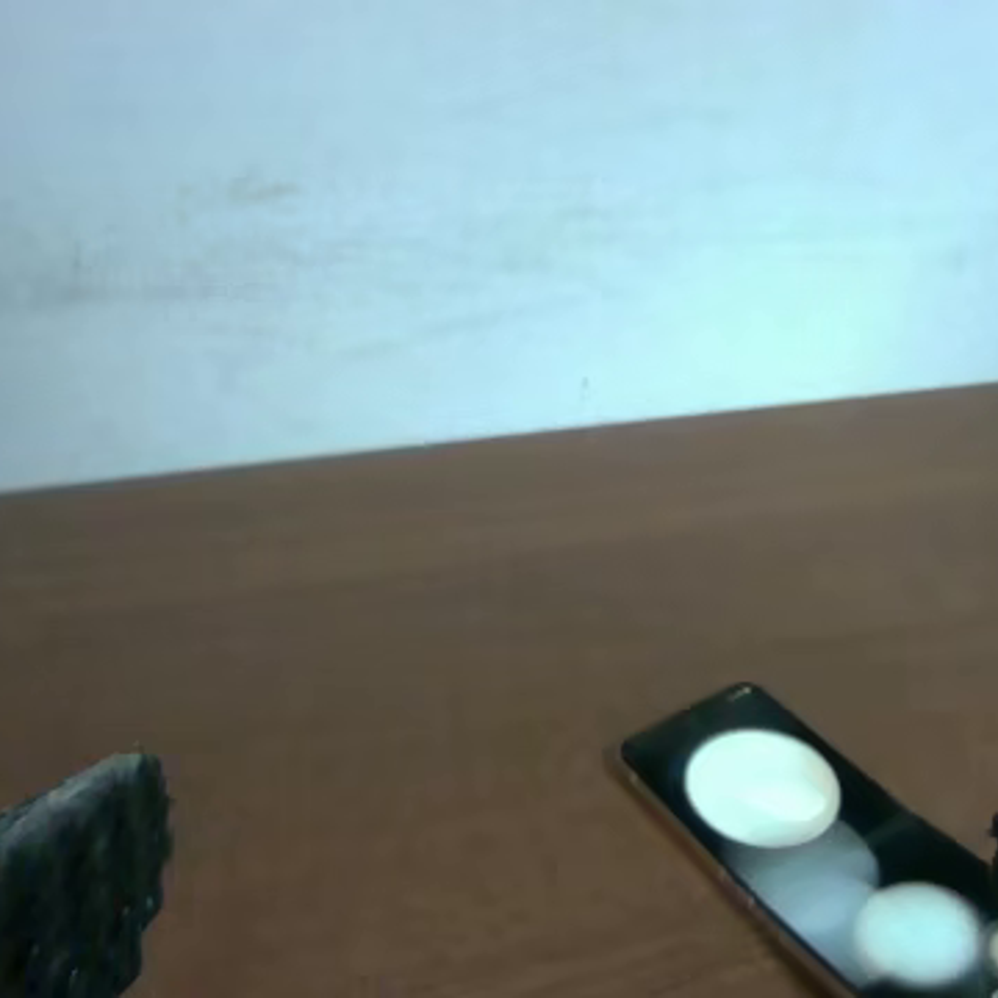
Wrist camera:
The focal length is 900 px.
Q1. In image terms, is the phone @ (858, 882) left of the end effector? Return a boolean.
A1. false

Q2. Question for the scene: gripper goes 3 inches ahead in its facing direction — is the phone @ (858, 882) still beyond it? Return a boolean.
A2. true

